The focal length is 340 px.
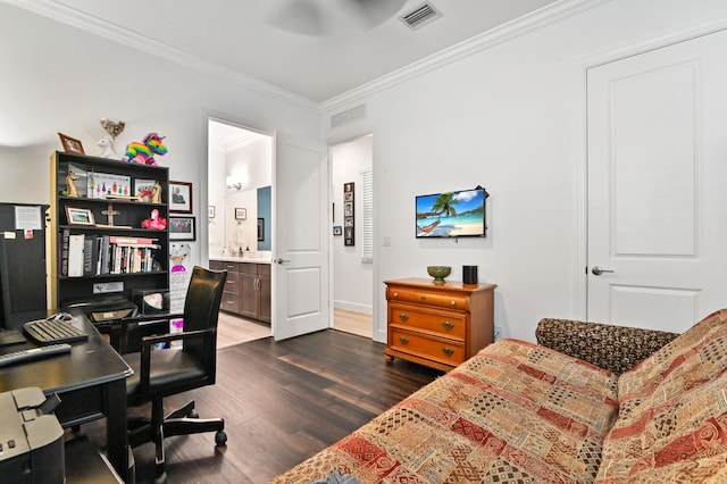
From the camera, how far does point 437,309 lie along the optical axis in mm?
2961

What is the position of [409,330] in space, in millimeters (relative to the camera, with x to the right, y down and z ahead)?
(423, 810, 3158)

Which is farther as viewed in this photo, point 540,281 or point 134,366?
point 540,281

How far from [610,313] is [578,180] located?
3.39 feet

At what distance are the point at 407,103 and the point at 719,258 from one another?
289 cm

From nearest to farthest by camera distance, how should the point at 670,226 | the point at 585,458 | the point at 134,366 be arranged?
1. the point at 585,458
2. the point at 134,366
3. the point at 670,226

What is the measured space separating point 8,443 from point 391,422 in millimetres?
983

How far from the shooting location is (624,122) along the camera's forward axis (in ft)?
8.23

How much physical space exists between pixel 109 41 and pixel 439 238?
346 cm

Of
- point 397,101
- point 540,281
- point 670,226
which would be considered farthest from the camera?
point 397,101

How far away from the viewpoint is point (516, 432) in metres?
1.16

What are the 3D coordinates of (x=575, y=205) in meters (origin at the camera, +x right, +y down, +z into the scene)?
(1.67, -0.29, 2.70)

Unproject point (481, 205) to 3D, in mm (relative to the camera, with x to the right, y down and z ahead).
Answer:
(1091, -343, 3186)

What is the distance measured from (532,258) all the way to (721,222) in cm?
115

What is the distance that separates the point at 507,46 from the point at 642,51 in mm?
1021

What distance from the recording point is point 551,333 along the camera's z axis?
2.07 m

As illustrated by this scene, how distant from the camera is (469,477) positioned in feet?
3.09

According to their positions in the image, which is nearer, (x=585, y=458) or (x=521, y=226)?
(x=585, y=458)

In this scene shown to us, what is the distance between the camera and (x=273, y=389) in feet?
9.05

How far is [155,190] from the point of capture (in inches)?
118

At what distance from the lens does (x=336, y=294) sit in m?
6.20

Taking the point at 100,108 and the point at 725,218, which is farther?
the point at 100,108

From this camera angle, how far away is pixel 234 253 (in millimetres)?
6039
